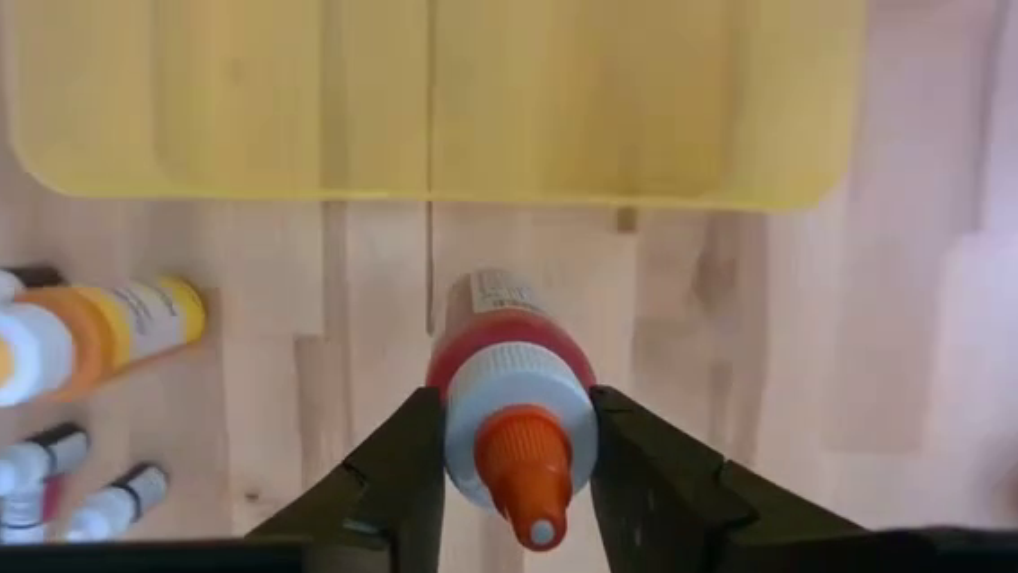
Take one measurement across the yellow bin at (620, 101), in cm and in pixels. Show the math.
Real size ≈ 34.8 cm
Edges: (9, 105), (853, 105)
Apparent size = 853 - 9 = 844 px
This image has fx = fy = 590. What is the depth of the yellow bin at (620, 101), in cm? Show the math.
Distance from the camera = focal length * real size / apparent size = 590 * 34.8 / 844 = 24.3 cm
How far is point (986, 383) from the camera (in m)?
0.254
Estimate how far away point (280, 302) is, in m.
0.249
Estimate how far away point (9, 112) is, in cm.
23.8
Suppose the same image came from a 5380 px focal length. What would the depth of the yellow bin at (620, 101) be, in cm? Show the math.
Distance from the camera = focal length * real size / apparent size = 5380 * 34.8 / 844 = 221.8 cm
